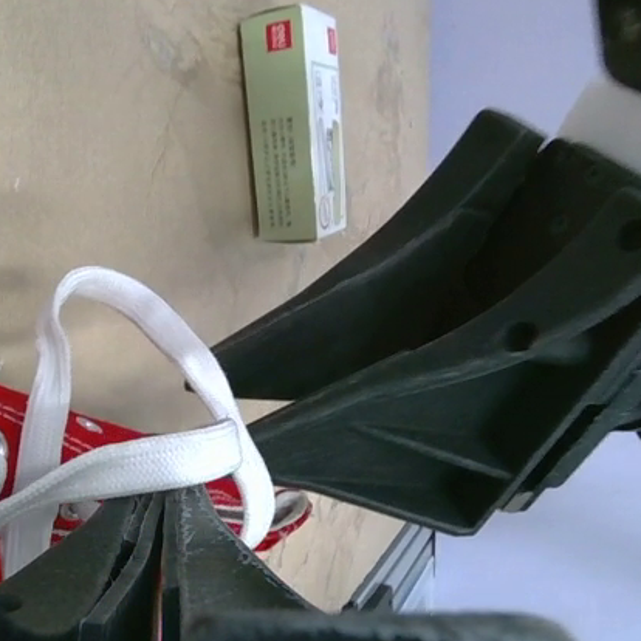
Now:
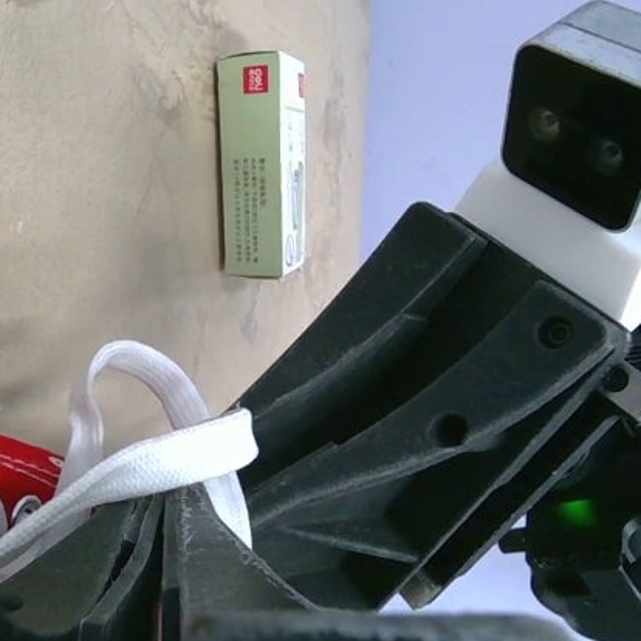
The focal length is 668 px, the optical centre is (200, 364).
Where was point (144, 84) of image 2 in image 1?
[155, 44]
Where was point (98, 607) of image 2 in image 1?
on the gripper
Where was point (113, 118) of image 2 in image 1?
[120, 78]
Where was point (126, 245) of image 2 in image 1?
[140, 207]
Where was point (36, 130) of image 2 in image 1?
[31, 89]
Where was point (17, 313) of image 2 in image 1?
[17, 269]
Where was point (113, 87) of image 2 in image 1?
[118, 47]
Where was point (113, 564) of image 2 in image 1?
on the gripper
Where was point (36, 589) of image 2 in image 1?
on the gripper
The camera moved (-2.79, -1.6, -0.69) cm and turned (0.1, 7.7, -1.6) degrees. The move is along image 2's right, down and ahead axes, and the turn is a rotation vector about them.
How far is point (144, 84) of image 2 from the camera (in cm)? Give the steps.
Same point in image 1: (155, 44)
Lens distortion: small
Without the rotation = (155, 44) rotated by (-0.1, -7.7, 1.6) degrees = (73, 37)
Disparity in x = 73 − 144 = -71 px
Pixels from centre = 73 − 200 = -127 px
Depth = (focal length × move right − pixels from centre × move ahead) / disparity = (668 × (-2.79) − (-127) × (-0.69)) / (-71) = (-1863.72 − 87.63) / (-71) = -1951.35 / (-71) = 27.5 cm
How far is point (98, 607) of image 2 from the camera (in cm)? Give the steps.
Same point in image 1: it moves with the camera, so can't triangulate
Depth ≈ 7.0 cm
